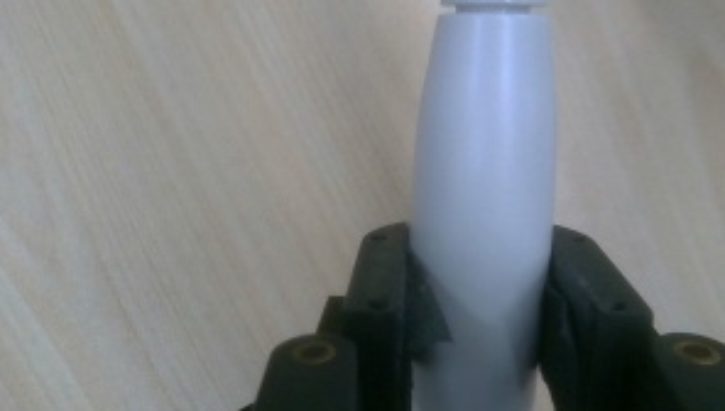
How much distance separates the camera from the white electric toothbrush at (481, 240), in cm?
8.2 centimeters
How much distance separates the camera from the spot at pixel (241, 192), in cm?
15.9 centimeters
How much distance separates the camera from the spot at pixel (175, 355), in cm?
15.9 centimeters
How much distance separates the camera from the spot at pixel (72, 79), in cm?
16.2 centimeters
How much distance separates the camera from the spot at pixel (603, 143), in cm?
15.3 centimeters
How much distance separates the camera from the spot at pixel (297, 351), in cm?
7.1 centimeters
